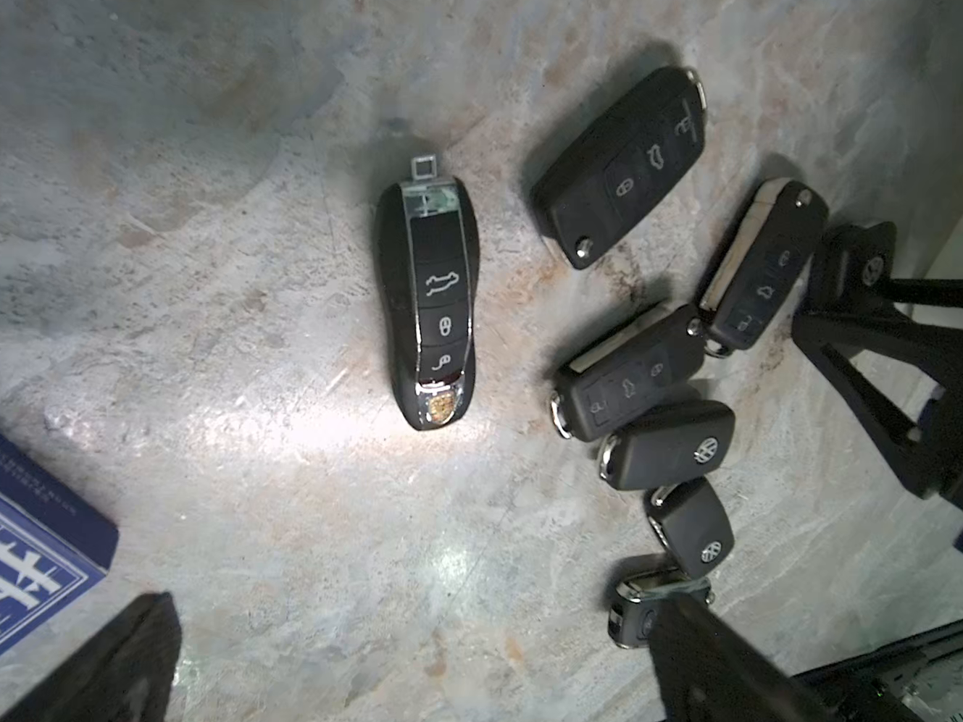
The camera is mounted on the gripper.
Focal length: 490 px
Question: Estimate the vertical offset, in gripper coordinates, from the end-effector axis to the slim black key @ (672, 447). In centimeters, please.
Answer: It's 4.4cm down in the gripper's frame.

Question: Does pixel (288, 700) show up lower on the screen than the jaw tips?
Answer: Yes.

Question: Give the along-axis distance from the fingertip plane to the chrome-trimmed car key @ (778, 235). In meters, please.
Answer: Something like 0.120m.

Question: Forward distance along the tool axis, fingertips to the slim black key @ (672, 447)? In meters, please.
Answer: Something like 0.102m.

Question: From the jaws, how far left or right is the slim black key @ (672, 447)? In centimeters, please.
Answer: Estimate: 11.1cm right.

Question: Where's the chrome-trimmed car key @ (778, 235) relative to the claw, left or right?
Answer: Going by the photo, right.

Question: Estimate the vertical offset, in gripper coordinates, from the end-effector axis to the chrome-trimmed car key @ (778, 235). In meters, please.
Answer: It's 0.037m up.

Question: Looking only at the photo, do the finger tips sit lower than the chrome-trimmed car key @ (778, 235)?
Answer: Yes.

